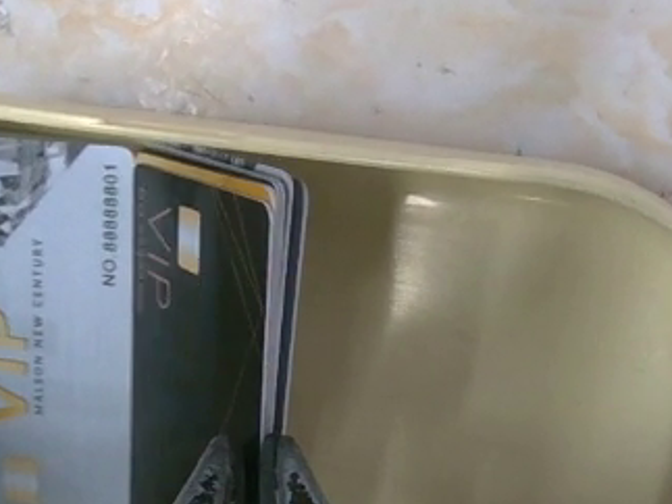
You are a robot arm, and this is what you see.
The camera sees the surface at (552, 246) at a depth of 17 cm.
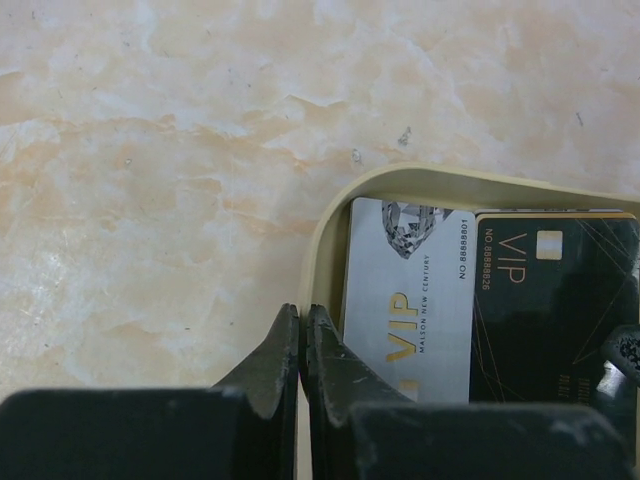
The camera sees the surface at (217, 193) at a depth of 19 cm.
